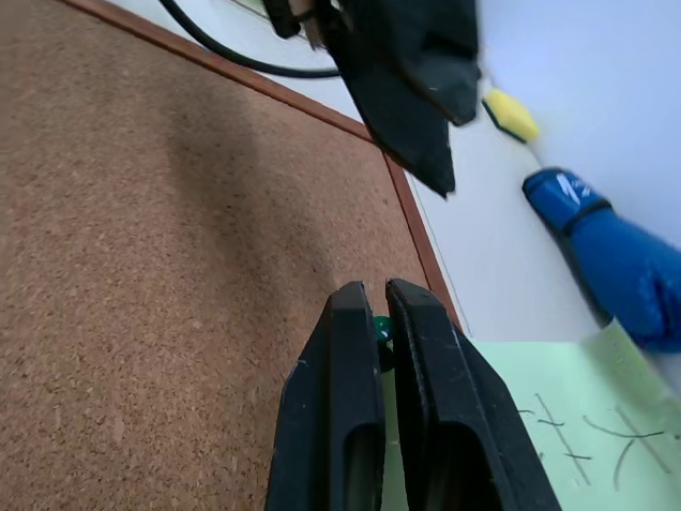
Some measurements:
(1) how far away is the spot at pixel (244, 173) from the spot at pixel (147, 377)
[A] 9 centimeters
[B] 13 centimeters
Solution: [B]
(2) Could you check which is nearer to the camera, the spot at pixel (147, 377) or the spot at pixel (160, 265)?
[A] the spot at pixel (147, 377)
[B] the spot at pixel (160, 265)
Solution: [A]
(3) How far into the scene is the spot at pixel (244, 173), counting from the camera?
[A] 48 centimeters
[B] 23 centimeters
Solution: [B]
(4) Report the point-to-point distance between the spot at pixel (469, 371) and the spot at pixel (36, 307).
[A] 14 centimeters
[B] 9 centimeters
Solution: [A]
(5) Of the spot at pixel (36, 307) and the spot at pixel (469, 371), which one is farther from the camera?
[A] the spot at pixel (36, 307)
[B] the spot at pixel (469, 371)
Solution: [A]
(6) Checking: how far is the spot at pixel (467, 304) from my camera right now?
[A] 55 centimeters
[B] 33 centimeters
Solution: [B]
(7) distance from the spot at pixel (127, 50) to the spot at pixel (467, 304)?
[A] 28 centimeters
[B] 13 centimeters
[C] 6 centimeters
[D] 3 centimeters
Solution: [A]
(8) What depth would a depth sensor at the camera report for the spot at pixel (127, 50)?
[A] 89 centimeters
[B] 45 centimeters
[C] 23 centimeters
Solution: [C]
